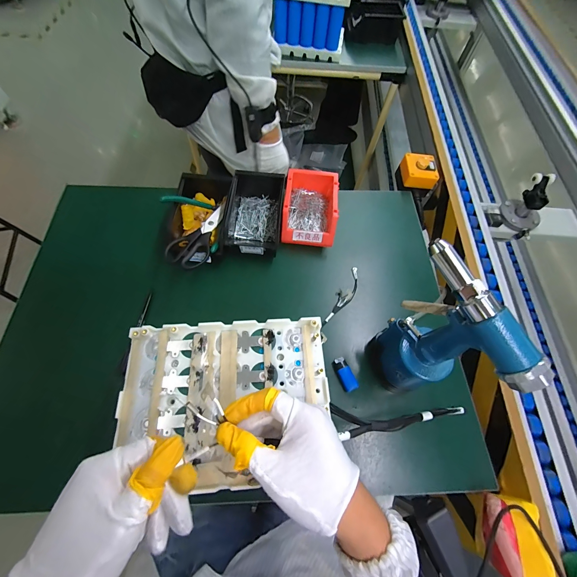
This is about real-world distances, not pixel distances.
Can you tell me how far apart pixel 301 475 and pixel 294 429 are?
0.032m

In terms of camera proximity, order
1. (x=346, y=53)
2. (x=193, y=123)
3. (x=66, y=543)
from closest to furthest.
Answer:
(x=66, y=543)
(x=193, y=123)
(x=346, y=53)

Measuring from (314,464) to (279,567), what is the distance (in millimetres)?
246

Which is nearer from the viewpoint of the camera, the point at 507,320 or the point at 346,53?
the point at 507,320

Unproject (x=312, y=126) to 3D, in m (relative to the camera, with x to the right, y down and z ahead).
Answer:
(0.124, -0.851, 1.484)

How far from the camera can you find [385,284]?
22.97 inches

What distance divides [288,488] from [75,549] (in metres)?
0.141

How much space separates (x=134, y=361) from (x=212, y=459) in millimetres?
144

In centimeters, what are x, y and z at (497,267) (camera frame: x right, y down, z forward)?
(83.4, -8.5, 112.4)

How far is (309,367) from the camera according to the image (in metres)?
0.343

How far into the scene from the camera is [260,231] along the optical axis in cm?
60.7

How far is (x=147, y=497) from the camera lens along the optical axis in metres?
0.195

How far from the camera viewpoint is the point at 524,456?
0.419 metres

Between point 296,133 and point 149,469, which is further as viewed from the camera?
point 296,133

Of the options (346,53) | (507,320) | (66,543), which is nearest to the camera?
(66,543)

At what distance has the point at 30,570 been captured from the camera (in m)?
0.176

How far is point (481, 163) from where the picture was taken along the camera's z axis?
56.30 inches

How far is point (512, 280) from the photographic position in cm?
109.9

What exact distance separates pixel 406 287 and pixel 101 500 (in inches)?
21.78

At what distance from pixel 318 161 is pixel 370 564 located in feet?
5.387

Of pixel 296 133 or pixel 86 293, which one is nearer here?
pixel 86 293

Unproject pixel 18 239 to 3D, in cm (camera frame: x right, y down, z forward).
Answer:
(-121.8, -21.9, 127.4)

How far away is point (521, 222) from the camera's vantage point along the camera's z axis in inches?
31.34
